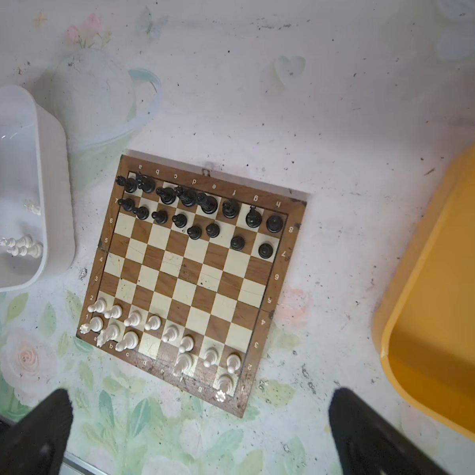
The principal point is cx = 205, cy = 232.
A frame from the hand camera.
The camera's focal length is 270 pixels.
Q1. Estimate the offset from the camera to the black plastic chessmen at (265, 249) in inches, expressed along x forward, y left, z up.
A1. (11.6, -2.8, 0.0)

